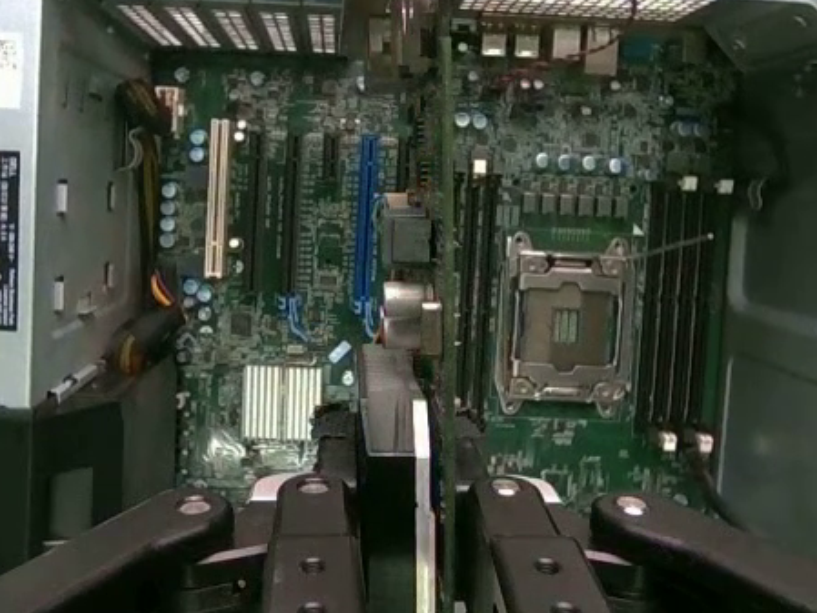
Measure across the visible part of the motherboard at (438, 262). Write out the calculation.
Real size ≈ 31.6 cm
Edge pixels: (164, 257), (724, 269)
Size in the image = √((724 - 164)² + (269 - 257)²) = 560 px
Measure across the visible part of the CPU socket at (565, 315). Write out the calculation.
Real size ≈ 8.4 cm
Edge pixels: (561, 401), (568, 253)
Size in the image = √((568 - 561)² + (401 - 253)²) = 148 px
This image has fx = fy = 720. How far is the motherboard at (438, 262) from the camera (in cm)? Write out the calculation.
Distance = focal length · real size / size in the image = 720 · 31.6 / 560 = 40.6 cm
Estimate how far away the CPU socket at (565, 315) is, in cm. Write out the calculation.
Distance = focal length · real size / size in the image = 720 · 8.4 / 148 = 40.9 cm
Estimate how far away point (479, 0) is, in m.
0.345
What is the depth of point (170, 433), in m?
0.381
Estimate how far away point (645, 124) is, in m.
0.401
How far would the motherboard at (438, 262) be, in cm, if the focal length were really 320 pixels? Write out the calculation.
Distance = focal length · real size / size in the image = 320 · 31.6 / 560 = 18.1 cm
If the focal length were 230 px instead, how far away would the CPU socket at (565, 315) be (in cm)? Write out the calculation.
Distance = focal length · real size / size in the image = 230 · 8.4 / 148 = 13.1 cm
